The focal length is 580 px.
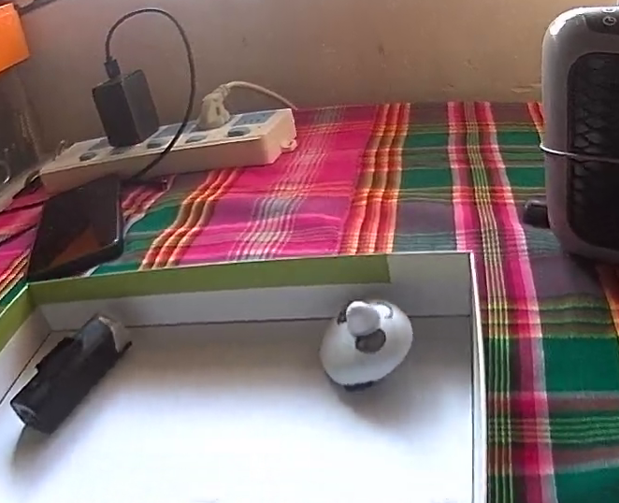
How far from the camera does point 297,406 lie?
0.229 metres

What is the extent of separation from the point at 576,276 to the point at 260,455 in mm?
182

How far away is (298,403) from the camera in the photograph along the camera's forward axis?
0.230m

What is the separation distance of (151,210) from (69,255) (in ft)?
0.261

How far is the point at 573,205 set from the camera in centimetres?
26.6

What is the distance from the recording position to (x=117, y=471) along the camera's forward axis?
0.214m

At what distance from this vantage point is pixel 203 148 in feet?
1.580

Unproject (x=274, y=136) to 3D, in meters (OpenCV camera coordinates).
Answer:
(-0.029, -0.097, 0.480)

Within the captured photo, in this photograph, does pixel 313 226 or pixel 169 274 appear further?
pixel 313 226

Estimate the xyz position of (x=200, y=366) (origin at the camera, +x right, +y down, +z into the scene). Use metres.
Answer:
(-0.051, 0.052, 0.262)

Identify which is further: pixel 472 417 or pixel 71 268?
pixel 71 268

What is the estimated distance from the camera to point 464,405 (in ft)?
0.695

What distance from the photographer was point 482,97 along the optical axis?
57.3cm

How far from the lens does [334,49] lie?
1.915ft

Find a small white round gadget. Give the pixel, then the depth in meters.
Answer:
[367,344], 0.226 meters

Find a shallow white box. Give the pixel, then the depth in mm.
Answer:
[232, 488], 197 mm

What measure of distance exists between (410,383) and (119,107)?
405 millimetres

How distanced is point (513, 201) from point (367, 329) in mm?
178

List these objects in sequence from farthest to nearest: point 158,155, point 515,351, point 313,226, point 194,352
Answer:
point 158,155, point 313,226, point 194,352, point 515,351
